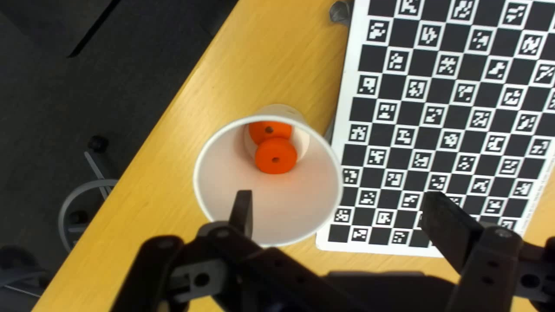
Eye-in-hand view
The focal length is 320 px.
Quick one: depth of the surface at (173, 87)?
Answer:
128.5 cm.
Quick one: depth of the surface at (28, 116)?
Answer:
136.2 cm.
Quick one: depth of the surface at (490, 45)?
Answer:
24.4 cm.
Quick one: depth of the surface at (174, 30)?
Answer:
120.4 cm.
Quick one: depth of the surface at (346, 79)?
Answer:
25.2 cm.
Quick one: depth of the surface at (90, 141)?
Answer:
135.3 cm.
